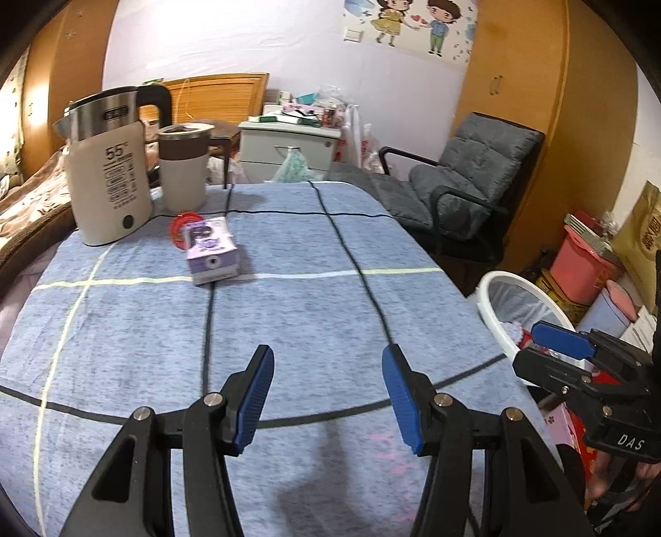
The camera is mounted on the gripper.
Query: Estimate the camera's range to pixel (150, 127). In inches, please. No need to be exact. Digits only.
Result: 36
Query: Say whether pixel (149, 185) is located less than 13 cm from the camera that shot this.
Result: no
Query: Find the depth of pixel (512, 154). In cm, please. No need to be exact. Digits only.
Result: 50
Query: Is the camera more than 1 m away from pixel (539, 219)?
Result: no
